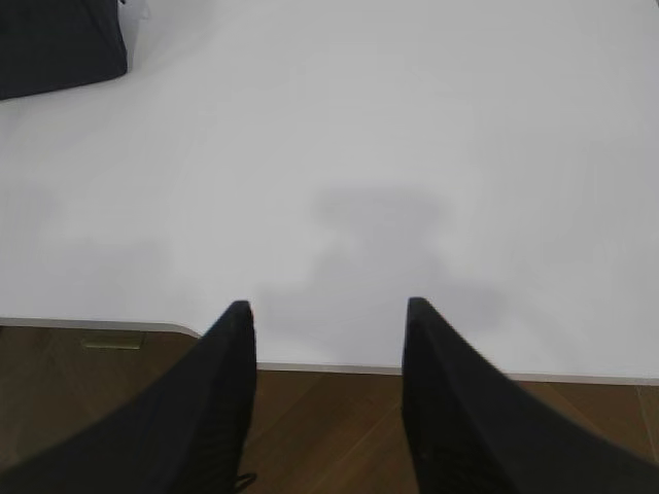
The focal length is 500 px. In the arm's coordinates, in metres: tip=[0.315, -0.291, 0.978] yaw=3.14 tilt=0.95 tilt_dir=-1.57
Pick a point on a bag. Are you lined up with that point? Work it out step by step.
Bag: at (58, 43)
Going straight down, the gripper lands at: (324, 448)
Offset right in the picture ≈ -0.226 m
Offset up in the picture ≈ 0.323 m
Picture right, in the arm's axes = (cos(yaw), sin(yaw)) = (cos(3.14), sin(3.14)) = (-1.000, 0.002)
Picture up, in the arm's axes = (-sin(yaw), cos(yaw)) = (-0.002, -1.000)
Move = offset right × picture right + offset up × picture up = -0.226 × (-1.000, 0.002) + 0.323 × (-0.002, -1.000) = (0.225, -0.323) m
Target = tip + move = (0.315, -0.291) + (0.225, -0.323) = (0.540, -0.614) m
Distance to move = √(0.225² + (-0.323)²) = 0.394 m
Lined up (within 0.02 m)? 0.394 ≥ 0.02, so no
